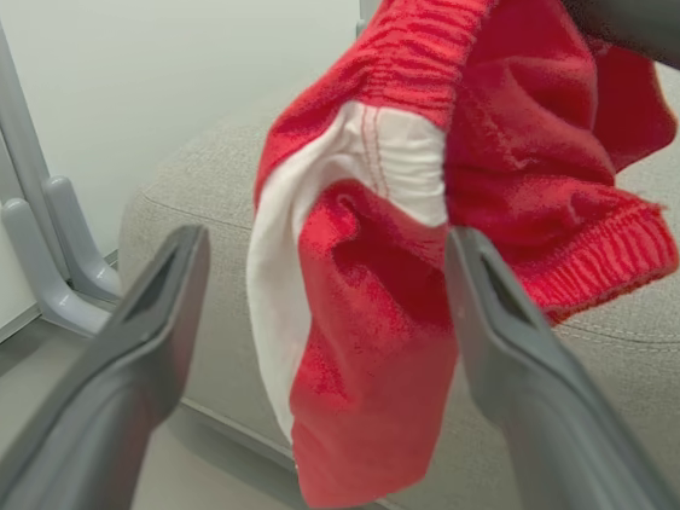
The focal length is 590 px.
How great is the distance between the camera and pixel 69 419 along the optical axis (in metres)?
0.069

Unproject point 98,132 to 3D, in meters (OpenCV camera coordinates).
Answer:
(-0.350, -0.178, 0.832)

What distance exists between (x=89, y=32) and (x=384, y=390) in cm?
80.8

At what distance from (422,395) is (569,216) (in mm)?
55

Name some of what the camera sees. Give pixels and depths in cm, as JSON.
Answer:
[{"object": "shorts", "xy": [477, 99], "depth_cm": 13.2}]

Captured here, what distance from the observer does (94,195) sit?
2.810ft

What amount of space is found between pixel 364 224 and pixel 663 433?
1.039 ft

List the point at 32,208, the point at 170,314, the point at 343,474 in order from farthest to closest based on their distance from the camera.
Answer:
the point at 32,208, the point at 343,474, the point at 170,314

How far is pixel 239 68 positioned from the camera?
1.078 m

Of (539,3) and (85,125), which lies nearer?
(539,3)

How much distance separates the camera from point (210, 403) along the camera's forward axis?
57.1 cm

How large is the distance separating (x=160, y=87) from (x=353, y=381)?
2.905ft

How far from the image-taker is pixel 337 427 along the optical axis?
14.6 centimetres

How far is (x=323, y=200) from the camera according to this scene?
0.121 m

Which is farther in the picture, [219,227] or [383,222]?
[219,227]

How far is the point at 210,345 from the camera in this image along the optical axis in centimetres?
51.9

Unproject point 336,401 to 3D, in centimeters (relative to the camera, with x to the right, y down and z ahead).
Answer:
(-0.1, 3.4, 14.0)

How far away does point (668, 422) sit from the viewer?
0.355 metres
